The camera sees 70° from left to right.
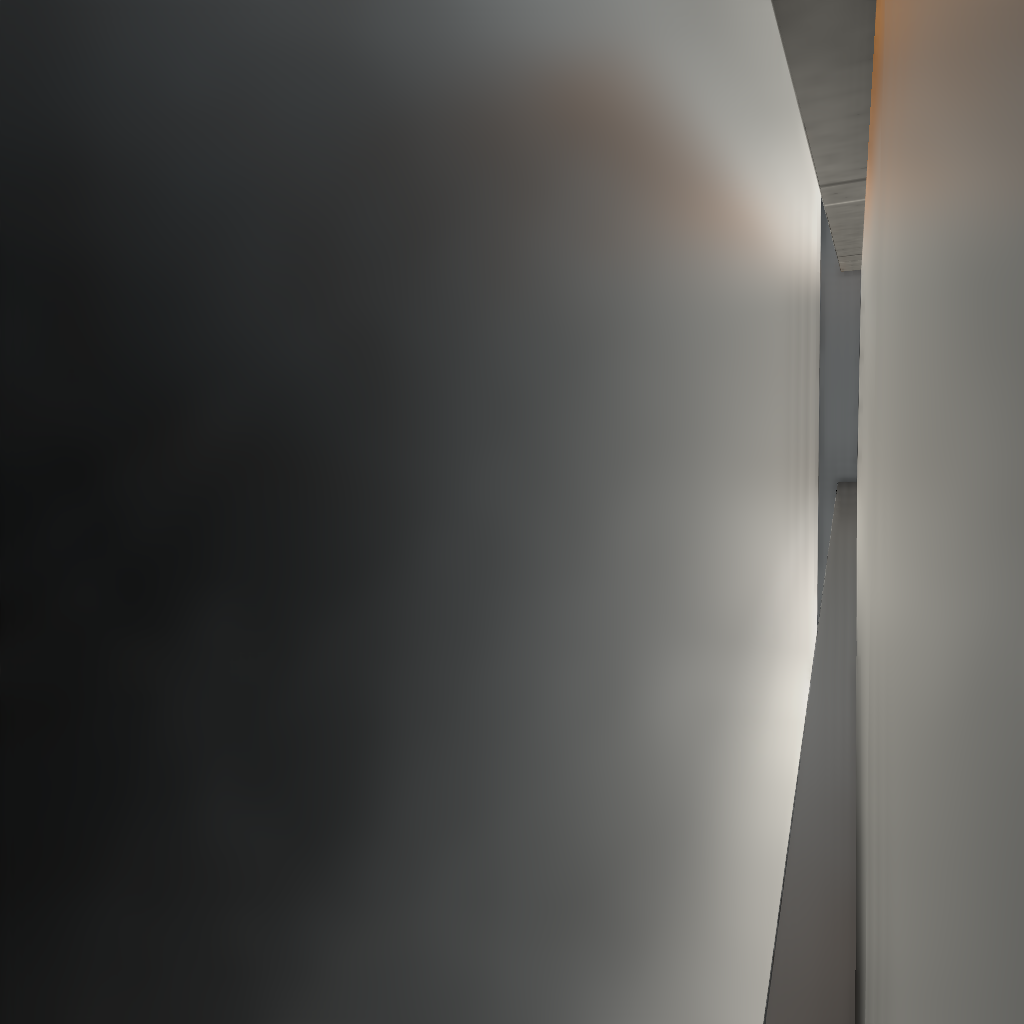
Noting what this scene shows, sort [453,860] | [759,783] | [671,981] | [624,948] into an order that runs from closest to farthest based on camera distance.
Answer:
[453,860]
[624,948]
[671,981]
[759,783]

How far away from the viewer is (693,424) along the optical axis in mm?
465

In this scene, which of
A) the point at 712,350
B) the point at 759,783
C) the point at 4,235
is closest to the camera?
the point at 4,235

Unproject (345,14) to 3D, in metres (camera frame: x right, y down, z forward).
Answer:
(-0.033, -0.100, 0.146)

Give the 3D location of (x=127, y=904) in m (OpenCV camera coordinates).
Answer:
(-0.056, 0.057, 0.105)

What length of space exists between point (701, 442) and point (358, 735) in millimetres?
385

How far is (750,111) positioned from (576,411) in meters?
0.565

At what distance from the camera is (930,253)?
0.220 ft

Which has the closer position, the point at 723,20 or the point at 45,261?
the point at 45,261

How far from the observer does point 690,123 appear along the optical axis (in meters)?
0.441

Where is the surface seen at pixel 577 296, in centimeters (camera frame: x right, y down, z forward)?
(2.4, -8.0, 26.9)

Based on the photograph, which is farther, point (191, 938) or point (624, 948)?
point (624, 948)

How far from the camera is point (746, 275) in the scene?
2.207 feet

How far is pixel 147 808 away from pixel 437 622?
8.4cm

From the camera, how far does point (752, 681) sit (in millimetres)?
768

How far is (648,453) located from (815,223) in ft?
5.328

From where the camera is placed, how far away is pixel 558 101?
0.249 metres

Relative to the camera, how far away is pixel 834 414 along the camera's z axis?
79.57 inches

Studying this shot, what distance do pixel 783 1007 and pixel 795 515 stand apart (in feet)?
3.141

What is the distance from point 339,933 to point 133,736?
72 millimetres

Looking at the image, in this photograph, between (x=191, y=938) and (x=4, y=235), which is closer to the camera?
(x=4, y=235)

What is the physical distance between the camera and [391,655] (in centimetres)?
16.4

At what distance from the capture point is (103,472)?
10.0 cm
